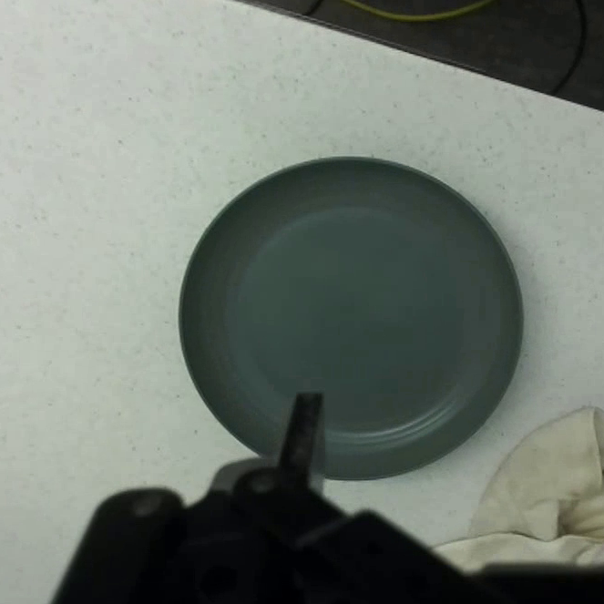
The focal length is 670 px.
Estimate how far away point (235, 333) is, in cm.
52.1
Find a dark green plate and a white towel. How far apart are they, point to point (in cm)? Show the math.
Dark green plate: at (351, 303), depth: about 51.4 cm
White towel: at (581, 504), depth: about 55.2 cm
Offset in the image plane: about 25.0 cm
Depth offset = 55.2 - 51.4 = 3.8 cm
Straight-line distance = sqrt(offset in the image plane^2 + depth offset^2) = sqrt(25.0^2 + 3.8^2) = 25.3 cm
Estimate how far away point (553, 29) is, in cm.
127.3
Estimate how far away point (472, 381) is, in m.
0.523
